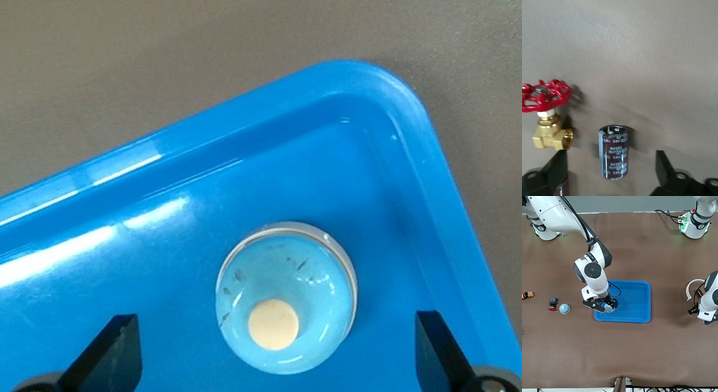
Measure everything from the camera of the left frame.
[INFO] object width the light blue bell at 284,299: 60 millimetres.
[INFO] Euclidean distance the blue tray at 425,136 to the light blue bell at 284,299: 84 millimetres.
